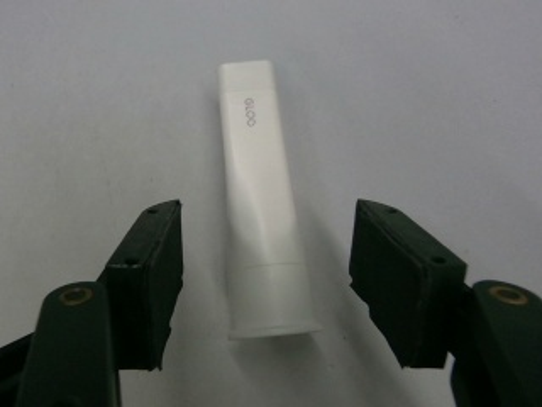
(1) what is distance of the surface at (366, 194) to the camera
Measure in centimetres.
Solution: I'd say 13.3 cm.
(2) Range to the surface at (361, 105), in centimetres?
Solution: Depth: 14.4 cm.
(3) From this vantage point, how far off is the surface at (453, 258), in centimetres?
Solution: Roughly 7.1 cm from the viewpoint.
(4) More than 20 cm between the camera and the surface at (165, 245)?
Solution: No
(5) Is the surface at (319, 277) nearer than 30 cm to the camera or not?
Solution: Yes
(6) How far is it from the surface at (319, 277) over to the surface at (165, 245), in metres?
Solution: Straight line: 0.062 m.
